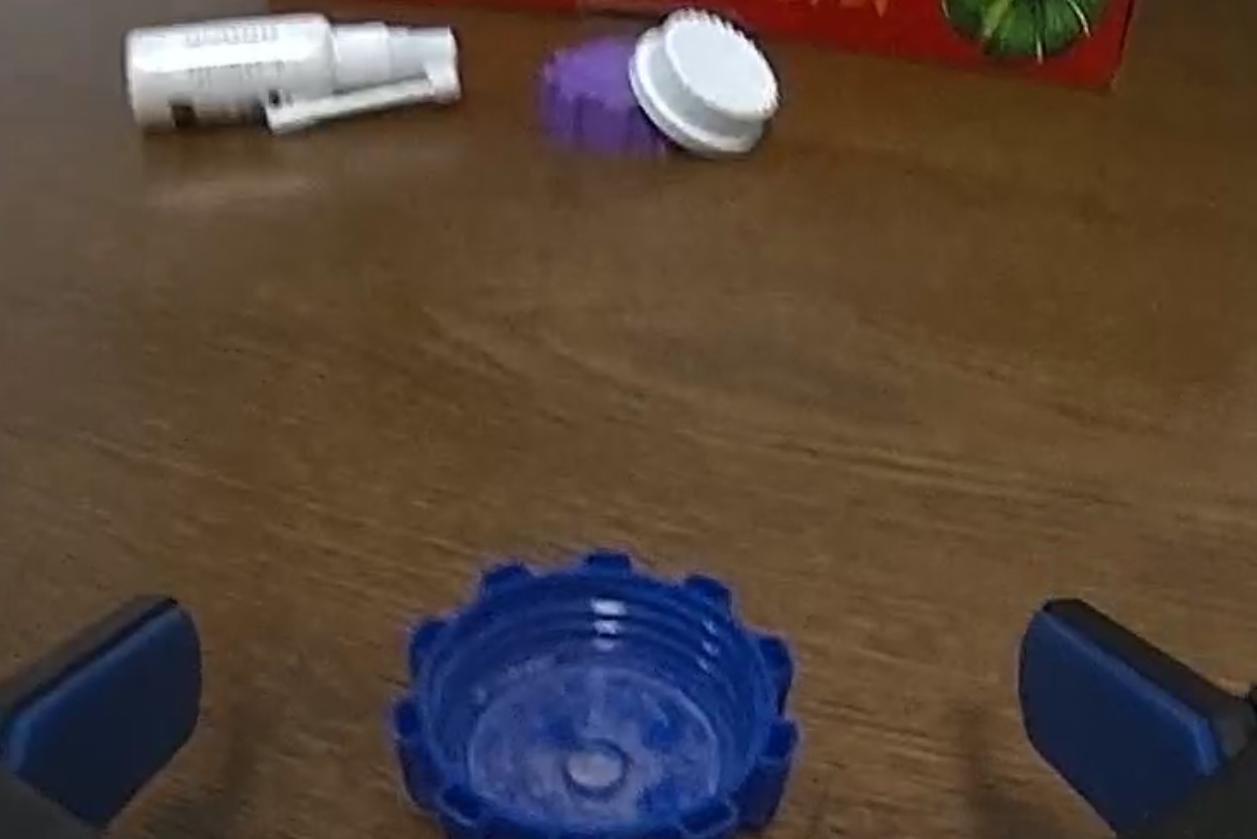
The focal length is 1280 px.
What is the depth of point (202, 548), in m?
0.213
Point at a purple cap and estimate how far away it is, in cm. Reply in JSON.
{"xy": [589, 109], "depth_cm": 35.4}
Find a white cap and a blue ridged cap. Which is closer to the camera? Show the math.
White cap: at (703, 85), depth ≈ 34.0 cm
Blue ridged cap: at (589, 731), depth ≈ 15.2 cm
Comparison: 15.2 < 34.0
Answer: blue ridged cap
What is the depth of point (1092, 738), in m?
0.117
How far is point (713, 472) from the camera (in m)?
0.236
